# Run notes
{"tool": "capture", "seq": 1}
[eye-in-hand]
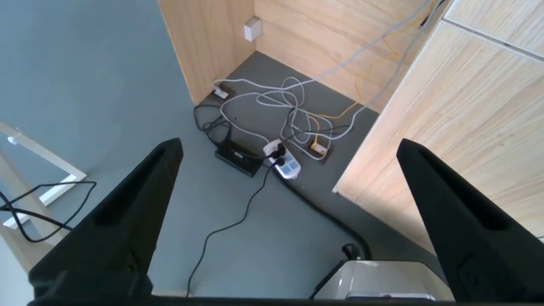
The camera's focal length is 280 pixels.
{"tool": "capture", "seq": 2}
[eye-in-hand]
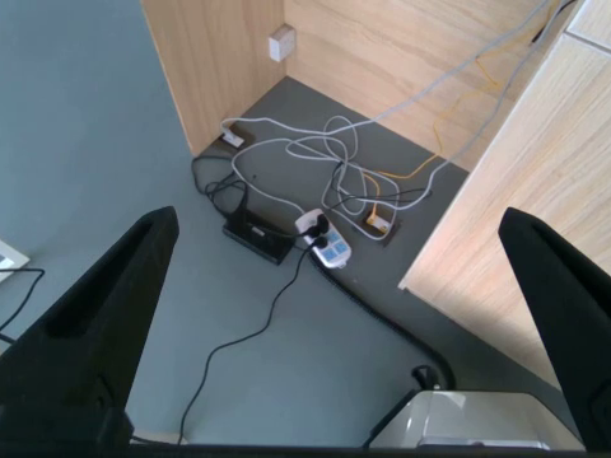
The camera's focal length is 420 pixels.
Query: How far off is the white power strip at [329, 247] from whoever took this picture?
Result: approximately 111 centimetres
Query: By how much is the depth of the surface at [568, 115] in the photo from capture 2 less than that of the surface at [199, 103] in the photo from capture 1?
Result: 74 centimetres
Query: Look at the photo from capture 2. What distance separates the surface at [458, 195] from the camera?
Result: approximately 70 centimetres
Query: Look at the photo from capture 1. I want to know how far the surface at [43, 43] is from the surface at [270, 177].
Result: approximately 128 centimetres
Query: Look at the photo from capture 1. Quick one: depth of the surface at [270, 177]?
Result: approximately 111 centimetres
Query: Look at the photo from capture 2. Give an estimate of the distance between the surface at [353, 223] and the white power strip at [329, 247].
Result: approximately 10 centimetres
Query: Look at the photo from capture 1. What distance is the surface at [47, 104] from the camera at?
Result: approximately 122 centimetres
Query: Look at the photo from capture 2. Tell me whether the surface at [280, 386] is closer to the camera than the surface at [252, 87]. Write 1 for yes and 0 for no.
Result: 1
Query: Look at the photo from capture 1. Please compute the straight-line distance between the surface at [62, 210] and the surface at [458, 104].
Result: approximately 124 centimetres
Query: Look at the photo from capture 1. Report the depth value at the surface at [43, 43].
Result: approximately 137 centimetres
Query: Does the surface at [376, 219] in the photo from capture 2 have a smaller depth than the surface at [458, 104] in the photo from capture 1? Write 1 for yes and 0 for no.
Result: 0
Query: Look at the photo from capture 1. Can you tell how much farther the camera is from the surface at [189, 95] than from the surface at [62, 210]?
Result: approximately 24 centimetres
